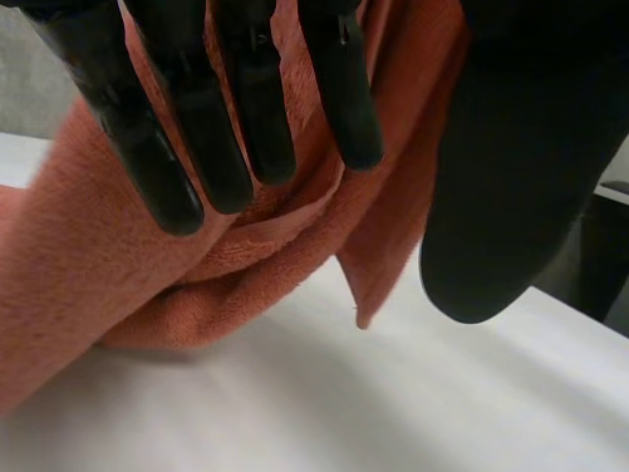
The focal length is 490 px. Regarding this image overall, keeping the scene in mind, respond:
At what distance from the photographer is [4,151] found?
1.963ft

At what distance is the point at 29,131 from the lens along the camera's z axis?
0.684 meters

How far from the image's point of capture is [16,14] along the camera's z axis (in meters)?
0.631

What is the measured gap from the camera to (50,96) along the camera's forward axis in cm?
68.3
